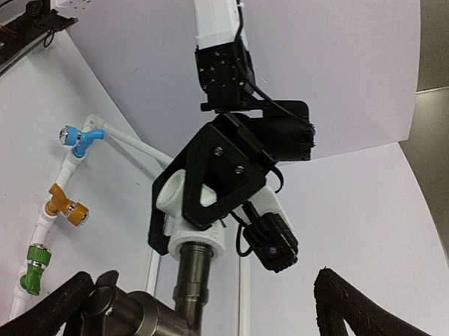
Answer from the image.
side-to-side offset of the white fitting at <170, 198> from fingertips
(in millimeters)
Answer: 26 millimeters left.
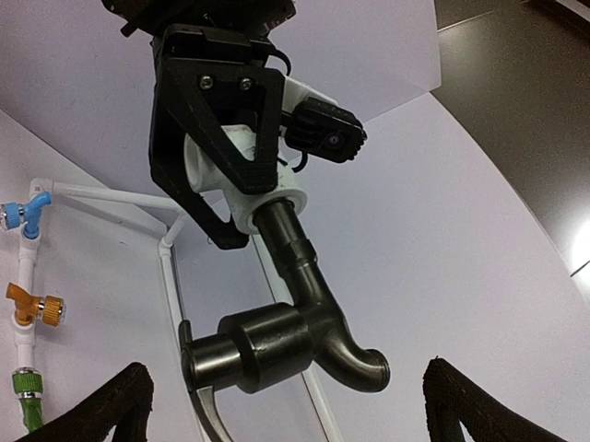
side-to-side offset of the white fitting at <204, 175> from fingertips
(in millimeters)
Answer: 42 millimeters left.
